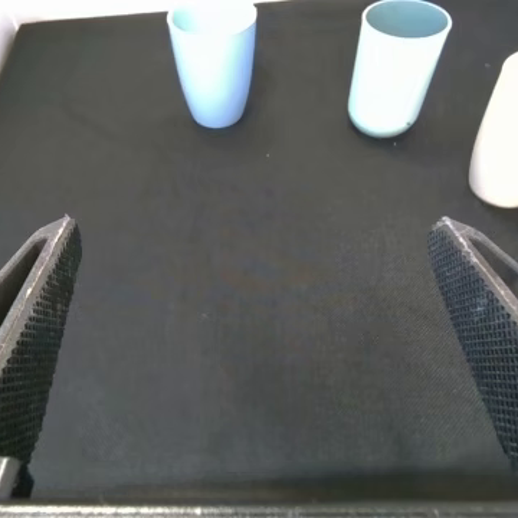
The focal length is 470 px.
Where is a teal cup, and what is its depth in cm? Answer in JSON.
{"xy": [399, 65], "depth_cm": 37.6}
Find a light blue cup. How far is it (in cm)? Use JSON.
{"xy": [213, 64], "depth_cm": 41.3}
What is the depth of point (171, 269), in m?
0.384
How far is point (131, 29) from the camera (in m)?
0.680
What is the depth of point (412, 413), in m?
0.289
